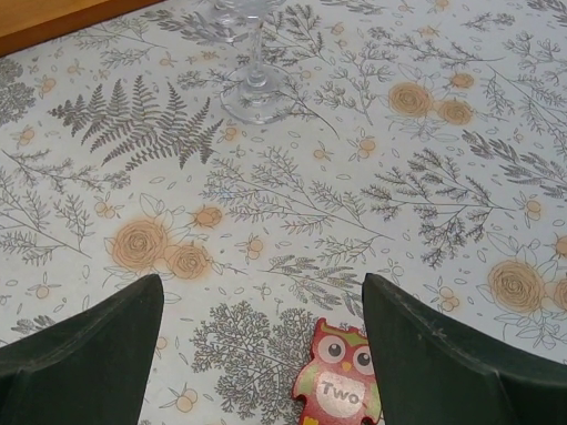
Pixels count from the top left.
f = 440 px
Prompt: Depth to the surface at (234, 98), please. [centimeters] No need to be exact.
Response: 39

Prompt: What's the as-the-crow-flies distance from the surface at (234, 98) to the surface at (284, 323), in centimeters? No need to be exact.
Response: 21

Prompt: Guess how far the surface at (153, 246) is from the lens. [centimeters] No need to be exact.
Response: 33

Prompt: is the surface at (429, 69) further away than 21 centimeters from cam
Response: Yes.

